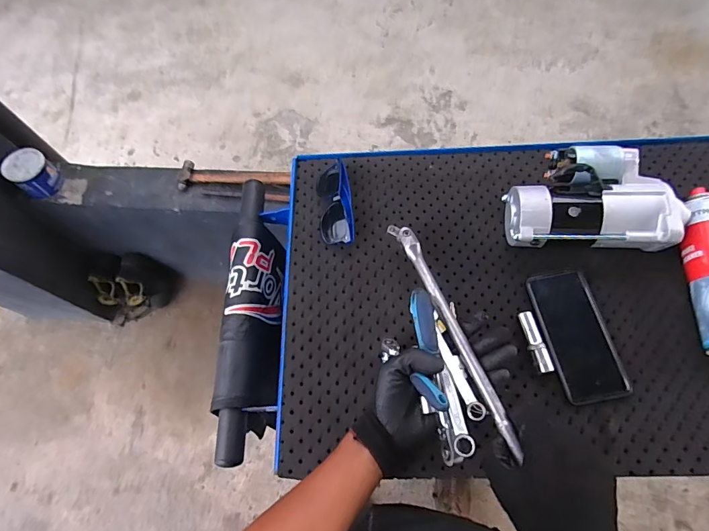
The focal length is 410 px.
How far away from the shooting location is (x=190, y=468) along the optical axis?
138.9 centimetres

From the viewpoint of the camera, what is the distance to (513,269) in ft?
1.898

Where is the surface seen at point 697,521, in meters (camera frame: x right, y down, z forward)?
(1.045, 0.778, 1.256)

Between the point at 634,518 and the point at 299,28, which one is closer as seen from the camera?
the point at 634,518

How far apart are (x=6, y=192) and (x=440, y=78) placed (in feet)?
5.991

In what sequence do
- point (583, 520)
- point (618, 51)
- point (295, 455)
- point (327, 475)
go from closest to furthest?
point (583, 520)
point (327, 475)
point (295, 455)
point (618, 51)

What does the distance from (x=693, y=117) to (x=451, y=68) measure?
3.621ft

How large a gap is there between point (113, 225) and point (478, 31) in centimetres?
201.4

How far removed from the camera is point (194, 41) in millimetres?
2352

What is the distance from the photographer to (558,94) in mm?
2004

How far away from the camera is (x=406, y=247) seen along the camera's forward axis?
54.8 centimetres

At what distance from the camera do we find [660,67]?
6.416ft

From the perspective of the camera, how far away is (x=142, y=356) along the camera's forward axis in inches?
60.63

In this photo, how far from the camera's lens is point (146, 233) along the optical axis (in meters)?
1.301

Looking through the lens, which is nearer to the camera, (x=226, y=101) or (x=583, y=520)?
(x=583, y=520)

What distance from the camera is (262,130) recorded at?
202.2cm

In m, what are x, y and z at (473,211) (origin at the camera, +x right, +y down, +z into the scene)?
(0.180, -0.082, 0.619)

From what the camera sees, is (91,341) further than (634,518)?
Yes

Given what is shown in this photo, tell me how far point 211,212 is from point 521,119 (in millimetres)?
1458

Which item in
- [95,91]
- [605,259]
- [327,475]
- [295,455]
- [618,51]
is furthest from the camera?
[95,91]

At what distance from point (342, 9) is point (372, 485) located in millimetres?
2628

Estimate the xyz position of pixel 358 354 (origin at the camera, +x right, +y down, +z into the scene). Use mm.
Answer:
(6, 116, 542)

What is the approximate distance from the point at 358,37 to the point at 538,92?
99.3 centimetres
